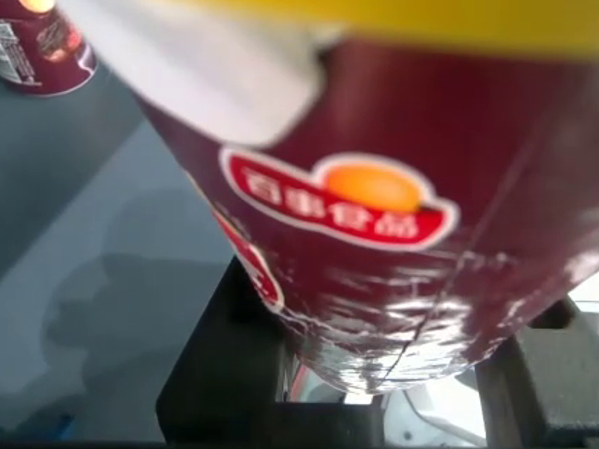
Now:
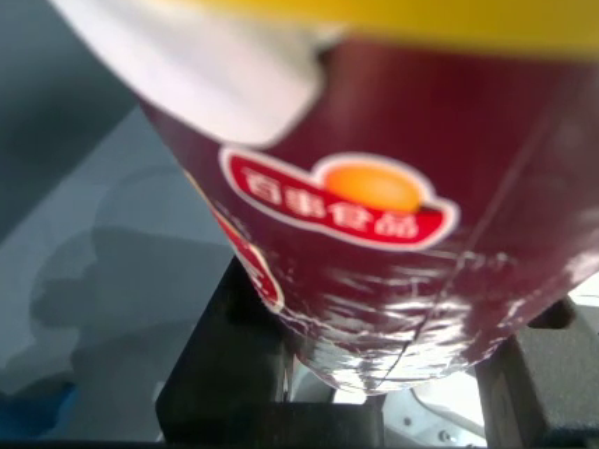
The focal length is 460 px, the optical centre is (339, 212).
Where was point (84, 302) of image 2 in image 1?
[92, 330]
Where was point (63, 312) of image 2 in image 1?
[72, 340]
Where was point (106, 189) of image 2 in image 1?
[110, 215]
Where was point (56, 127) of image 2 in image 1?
[58, 156]
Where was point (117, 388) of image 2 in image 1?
[129, 414]
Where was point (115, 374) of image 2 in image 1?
[125, 400]
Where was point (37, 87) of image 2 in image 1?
[38, 116]
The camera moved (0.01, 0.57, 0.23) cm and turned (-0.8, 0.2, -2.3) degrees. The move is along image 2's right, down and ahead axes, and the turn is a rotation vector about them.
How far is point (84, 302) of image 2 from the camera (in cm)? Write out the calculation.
Match in image 1: (92, 330)
Lens distortion: small
Without the rotation = (92, 330) rotated by (0.8, -0.2, 2.3) degrees = (86, 313)
Parallax in y = 313 − 302 = 11 px
Pixels from centre = 313 − 212 = 101 px
Depth = (focal length × move down − pixels from centre × move ahead) ÷ parallax = (460 × 0.57 − 101 × 0.23) ÷ 11 = (262.2 − 23.23) ÷ 11 = 238.97 ÷ 11 = 21.7 cm
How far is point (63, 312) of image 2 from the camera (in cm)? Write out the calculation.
Match in image 1: (72, 340)
Lens distortion: small
Without the rotation = (72, 340) rotated by (0.8, -0.2, 2.3) degrees = (66, 323)
Parallax in y = 323 − 312 = 11 px
Pixels from centre = 323 − 212 = 111 px
Depth = (focal length × move down − pixels from centre × move ahead) ÷ parallax = (460 × 0.57 − 111 × 0.23) ÷ 11 = (262.2 − 25.53) ÷ 11 = 236.67 ÷ 11 = 21.5 cm
